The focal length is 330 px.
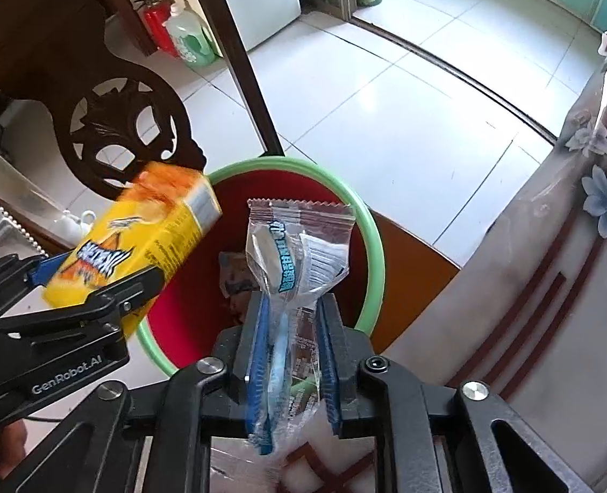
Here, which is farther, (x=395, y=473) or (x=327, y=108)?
(x=327, y=108)

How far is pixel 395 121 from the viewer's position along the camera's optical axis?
44.30 inches

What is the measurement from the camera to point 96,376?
0.365ft

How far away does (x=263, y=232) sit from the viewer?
131 millimetres

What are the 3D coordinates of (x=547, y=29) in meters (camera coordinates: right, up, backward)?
(1.459, 1.201, -1.210)

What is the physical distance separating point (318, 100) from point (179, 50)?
782 millimetres

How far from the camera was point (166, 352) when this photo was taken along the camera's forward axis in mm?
284

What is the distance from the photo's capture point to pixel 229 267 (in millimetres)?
462

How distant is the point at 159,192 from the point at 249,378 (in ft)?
0.555

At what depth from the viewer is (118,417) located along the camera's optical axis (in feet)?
0.189

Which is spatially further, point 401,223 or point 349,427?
point 401,223

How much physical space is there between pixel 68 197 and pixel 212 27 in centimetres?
135.5

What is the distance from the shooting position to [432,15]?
1320 mm

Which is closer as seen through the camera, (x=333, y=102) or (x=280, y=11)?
(x=333, y=102)

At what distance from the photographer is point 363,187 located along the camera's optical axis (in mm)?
1058

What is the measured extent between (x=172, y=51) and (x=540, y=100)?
1.853 m

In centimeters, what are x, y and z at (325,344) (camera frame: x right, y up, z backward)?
(0.6, -2.8, -9.1)
